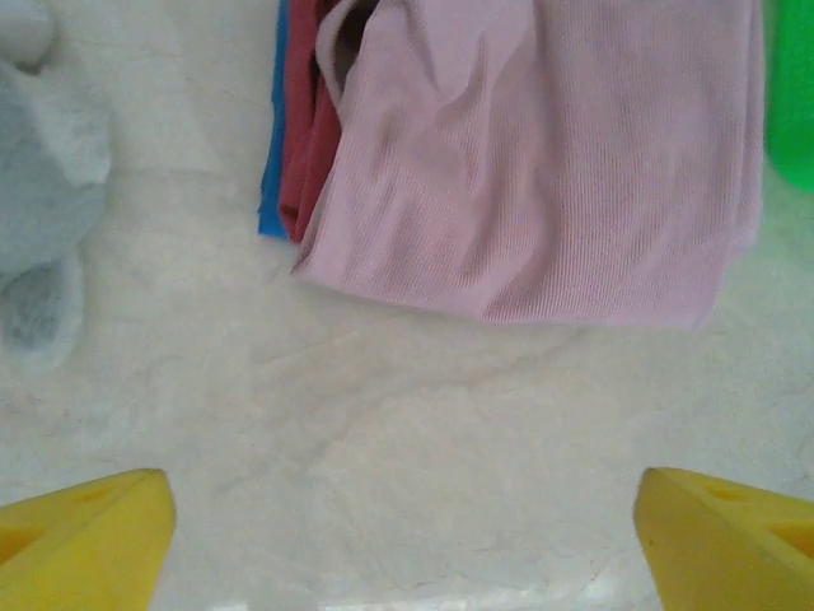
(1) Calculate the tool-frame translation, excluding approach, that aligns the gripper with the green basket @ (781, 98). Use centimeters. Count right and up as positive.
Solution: (25.7, 5.3)
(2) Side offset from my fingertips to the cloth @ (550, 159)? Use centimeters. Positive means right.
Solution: 6.9
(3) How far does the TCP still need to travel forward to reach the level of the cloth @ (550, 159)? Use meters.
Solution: 0.168
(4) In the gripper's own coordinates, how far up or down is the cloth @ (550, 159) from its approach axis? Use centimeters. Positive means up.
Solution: 3.3
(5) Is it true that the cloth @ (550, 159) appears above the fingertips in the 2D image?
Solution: yes
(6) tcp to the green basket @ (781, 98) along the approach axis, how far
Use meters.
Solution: 0.291
